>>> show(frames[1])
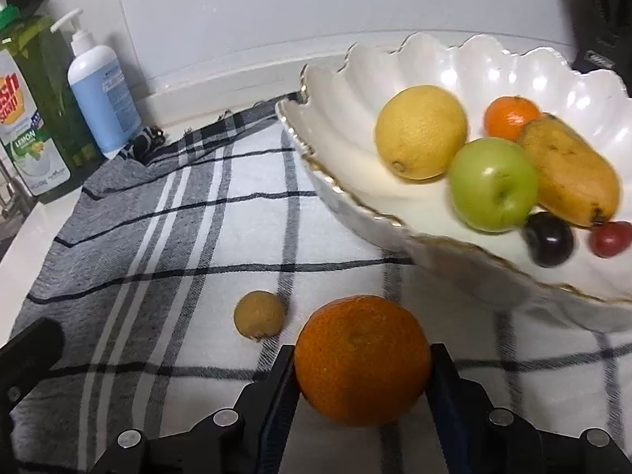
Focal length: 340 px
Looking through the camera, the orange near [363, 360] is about 9.4 centimeters away.
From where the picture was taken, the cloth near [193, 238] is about 20.1 centimeters away.
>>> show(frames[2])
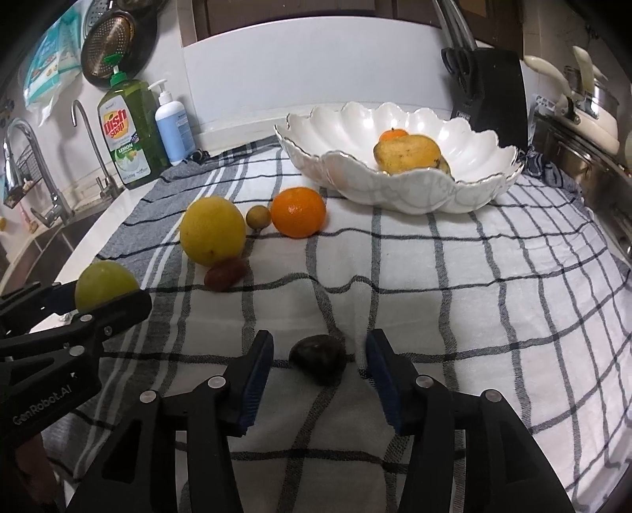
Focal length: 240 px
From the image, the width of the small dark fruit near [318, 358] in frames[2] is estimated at 2.9 centimeters.
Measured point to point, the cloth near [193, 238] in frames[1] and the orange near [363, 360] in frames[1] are 15.9 centimeters apart.
